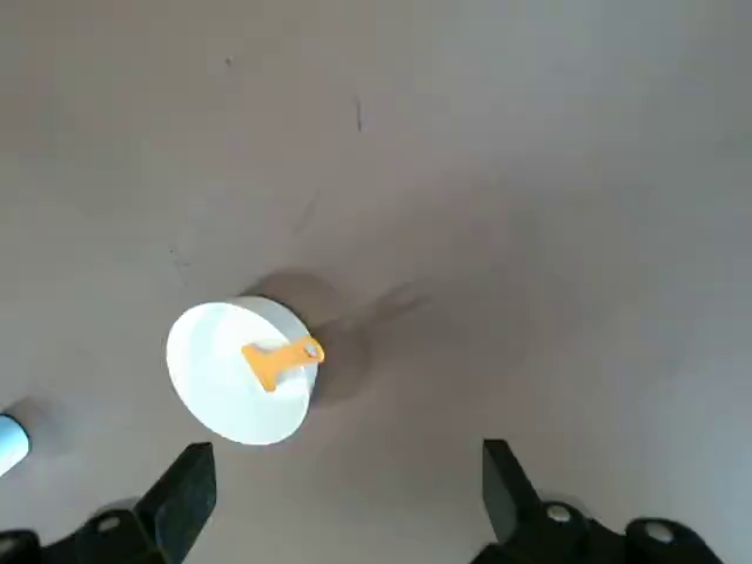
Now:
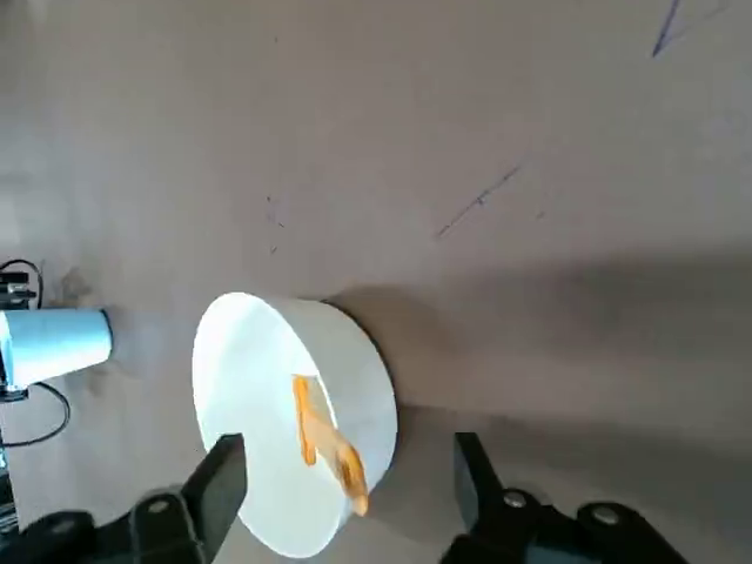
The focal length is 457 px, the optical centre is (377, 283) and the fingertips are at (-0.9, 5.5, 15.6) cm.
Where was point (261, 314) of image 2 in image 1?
[210, 317]
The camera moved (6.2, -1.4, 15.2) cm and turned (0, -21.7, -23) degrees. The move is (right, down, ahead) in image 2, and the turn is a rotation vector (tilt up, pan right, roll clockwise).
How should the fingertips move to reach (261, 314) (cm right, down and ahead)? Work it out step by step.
Same point in image 1: (210, 317)
Lens distortion: small
With the camera's turn undone = (210, 317) rotated by (0, 21.7, 23) degrees = (386, 284)
Parallax in x = 386 - 261 = 125 px
Pixels from centre = 386 - 377 = 9 px
Depth = (focal length × move right - pixels from centre × move ahead) / parallax = (457 × 6.2 - 9 × 15.2) / 125 = (2833.4 - 136.8) / 125 = 2696.6 / 125 = 21.6 cm
Right of the camera = (x - centre x) × depth / focal length = (261 - 377) × 21.6 / 457 = -5.5 cm
Down from the camera = (y - centre y) × depth / focal length = (314 - 283) × 21.6 / 457 = 1.5 cm
From the fingertips = (right, down, depth) - fingertips = (-5.5, 1.5, 21.6) - (-0.9, 5.5, 15.6) = (-4.6, -4.0, 6.0) cm
Is that point where the fingertips would close? no
